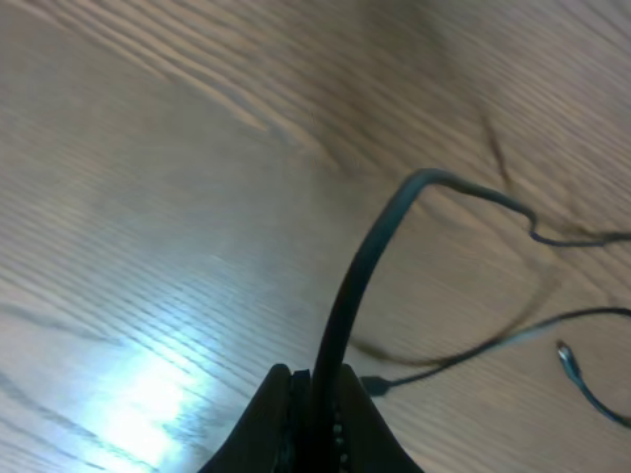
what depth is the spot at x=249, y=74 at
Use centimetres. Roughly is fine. 31 centimetres
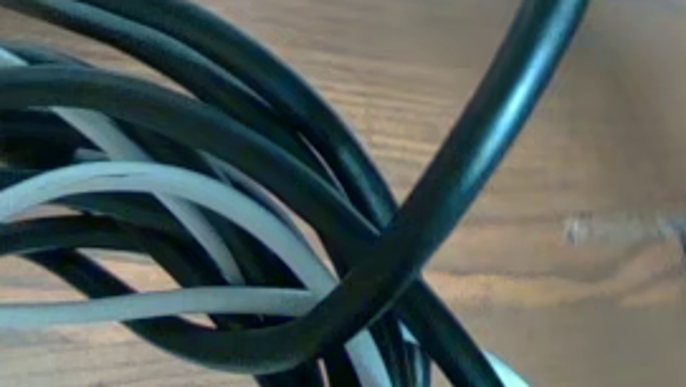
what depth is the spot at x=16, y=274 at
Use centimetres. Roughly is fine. 31 centimetres
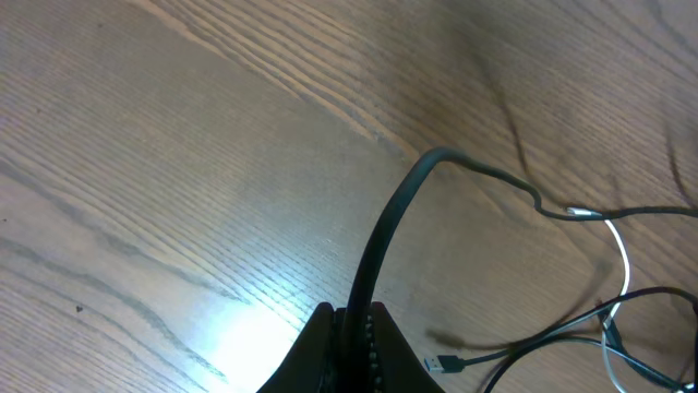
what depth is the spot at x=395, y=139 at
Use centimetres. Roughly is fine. 32 centimetres
